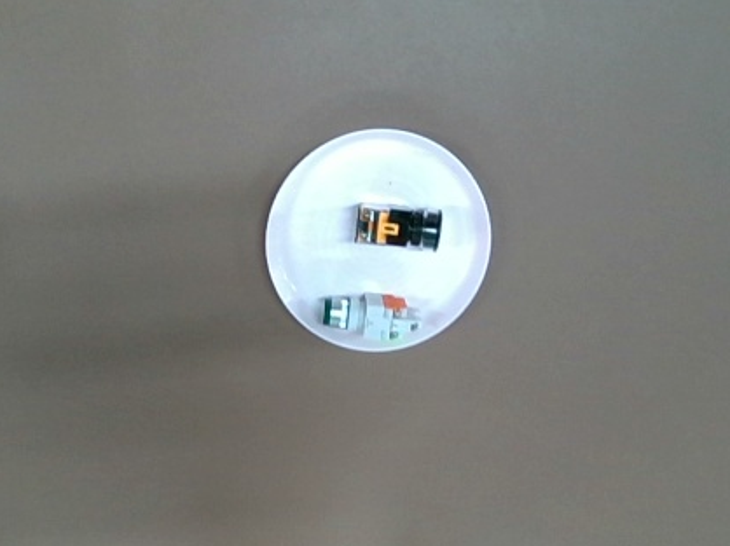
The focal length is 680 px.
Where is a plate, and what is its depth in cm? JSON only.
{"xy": [318, 262], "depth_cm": 57.2}
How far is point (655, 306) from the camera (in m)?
0.594
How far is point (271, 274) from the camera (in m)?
0.562
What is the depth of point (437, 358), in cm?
60.7
